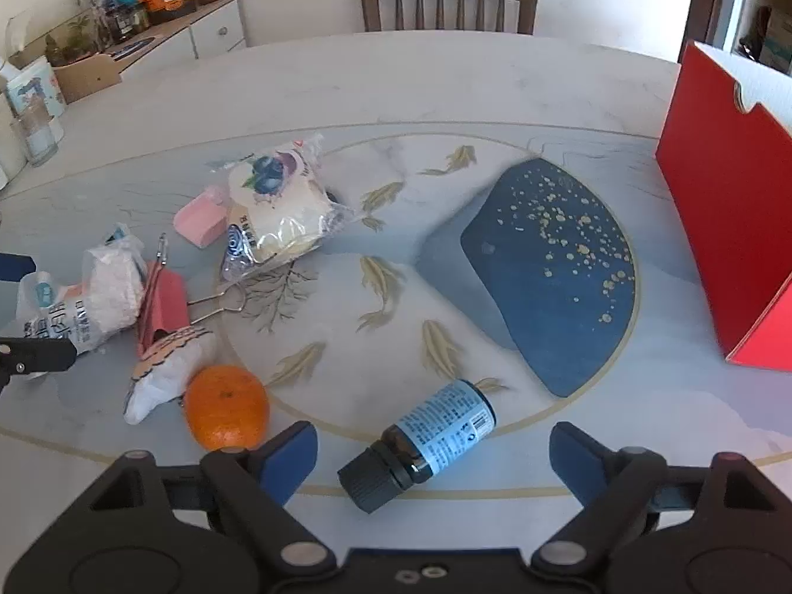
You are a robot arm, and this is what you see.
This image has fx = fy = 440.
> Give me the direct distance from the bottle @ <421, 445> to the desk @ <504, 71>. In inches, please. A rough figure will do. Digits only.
16
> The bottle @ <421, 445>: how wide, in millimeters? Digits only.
24
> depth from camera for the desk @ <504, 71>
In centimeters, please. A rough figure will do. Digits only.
41
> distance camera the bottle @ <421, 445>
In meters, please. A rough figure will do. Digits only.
0.15
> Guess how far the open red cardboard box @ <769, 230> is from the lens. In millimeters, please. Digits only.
156
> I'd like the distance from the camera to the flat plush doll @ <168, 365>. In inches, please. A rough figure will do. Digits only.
6
